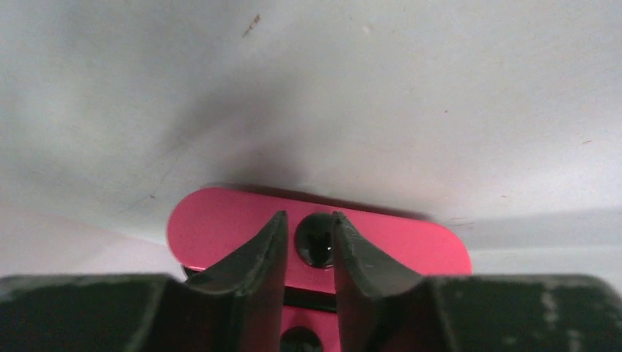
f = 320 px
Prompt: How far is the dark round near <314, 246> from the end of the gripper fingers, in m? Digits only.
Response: 0.024

